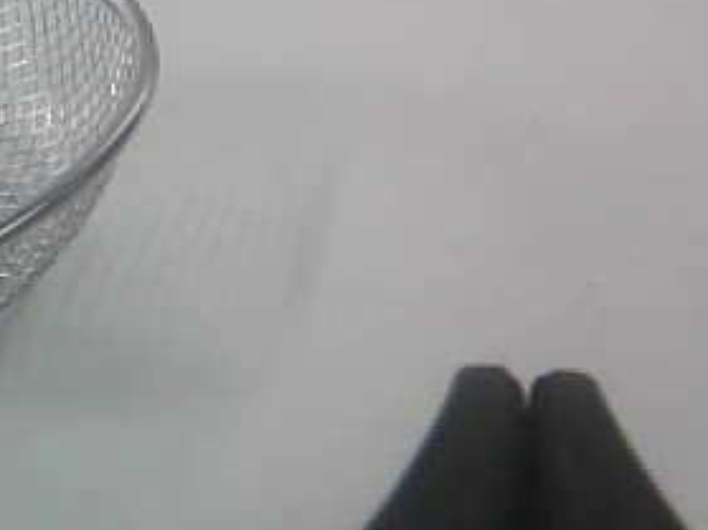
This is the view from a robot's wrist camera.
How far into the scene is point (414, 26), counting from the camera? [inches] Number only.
19.5
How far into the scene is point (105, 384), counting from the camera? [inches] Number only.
14.1
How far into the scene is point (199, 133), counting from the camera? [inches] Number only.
17.6
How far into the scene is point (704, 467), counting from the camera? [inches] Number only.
12.5
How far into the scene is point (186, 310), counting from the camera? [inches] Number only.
14.9
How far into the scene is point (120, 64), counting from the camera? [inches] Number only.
15.1
